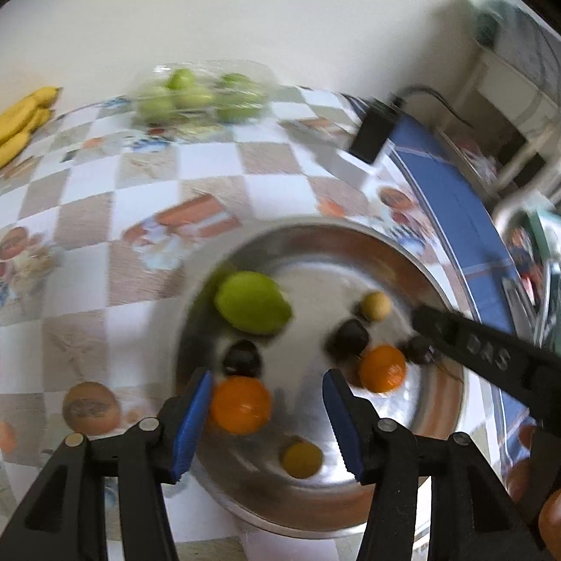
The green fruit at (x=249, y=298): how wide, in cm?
4.9 cm
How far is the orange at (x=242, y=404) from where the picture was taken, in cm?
14.7 cm
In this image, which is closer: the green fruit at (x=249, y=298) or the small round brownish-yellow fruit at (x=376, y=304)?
the green fruit
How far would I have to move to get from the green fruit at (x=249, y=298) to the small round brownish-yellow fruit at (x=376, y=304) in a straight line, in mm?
102 mm
